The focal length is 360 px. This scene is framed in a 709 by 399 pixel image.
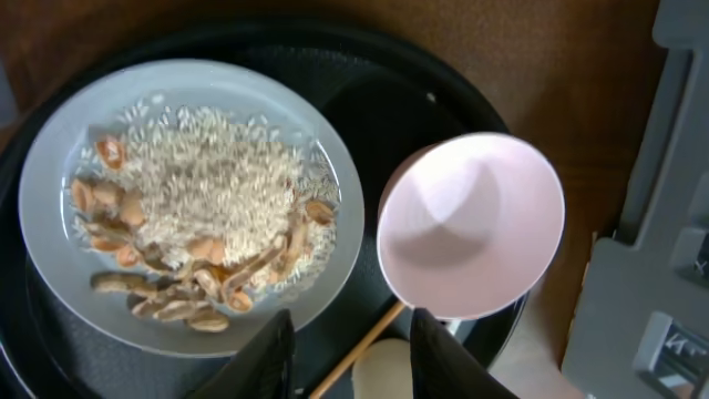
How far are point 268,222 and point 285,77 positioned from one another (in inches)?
3.41

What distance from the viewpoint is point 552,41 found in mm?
242

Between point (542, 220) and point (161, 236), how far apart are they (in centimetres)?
23.5

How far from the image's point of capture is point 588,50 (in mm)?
250

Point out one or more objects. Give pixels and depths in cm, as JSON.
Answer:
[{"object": "small white bowl", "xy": [471, 232], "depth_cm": 27.1}, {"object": "thin wooden stick", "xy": [360, 346], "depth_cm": 28.9}]

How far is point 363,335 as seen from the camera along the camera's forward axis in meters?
0.290

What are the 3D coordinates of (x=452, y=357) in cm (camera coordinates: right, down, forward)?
(1.8, 2.9, 6.7)

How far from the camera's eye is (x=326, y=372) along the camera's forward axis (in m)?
0.295

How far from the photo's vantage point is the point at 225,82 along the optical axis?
0.194m

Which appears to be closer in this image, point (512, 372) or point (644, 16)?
point (644, 16)

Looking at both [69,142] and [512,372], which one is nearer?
[69,142]

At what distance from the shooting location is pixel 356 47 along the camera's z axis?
0.207 metres

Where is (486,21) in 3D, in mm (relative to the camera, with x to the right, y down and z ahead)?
(84, -114, 228)

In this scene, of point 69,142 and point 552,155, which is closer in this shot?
point 69,142

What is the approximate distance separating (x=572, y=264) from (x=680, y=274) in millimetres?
76

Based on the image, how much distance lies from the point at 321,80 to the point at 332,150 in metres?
0.042

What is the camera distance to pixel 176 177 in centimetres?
20.1

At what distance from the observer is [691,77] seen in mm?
232
